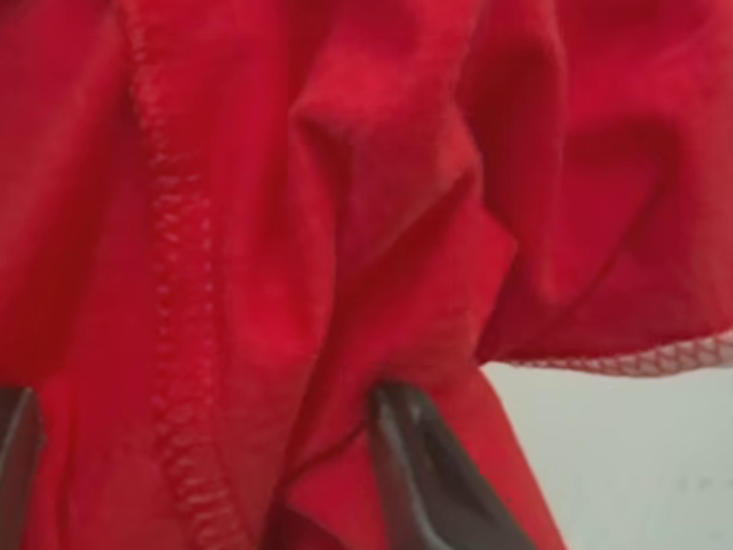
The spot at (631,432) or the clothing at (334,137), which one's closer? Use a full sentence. Weighing the clothing at (334,137) against the spot at (631,432) for camera distance, the nearer is the clothing at (334,137).
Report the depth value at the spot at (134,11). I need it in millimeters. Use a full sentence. From the lens, the spot at (134,11) is about 108 mm away.
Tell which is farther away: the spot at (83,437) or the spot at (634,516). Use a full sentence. Ranking the spot at (83,437) and the spot at (634,516) by depth, the farther comes out as the spot at (634,516).
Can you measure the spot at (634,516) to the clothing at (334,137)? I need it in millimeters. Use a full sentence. The straight-line distance between the spot at (634,516) and the clothing at (334,137) is 613 mm.
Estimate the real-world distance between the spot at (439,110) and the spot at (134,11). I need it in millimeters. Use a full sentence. A string stretched from the spot at (439,110) to the spot at (134,11) would measure 41 mm.
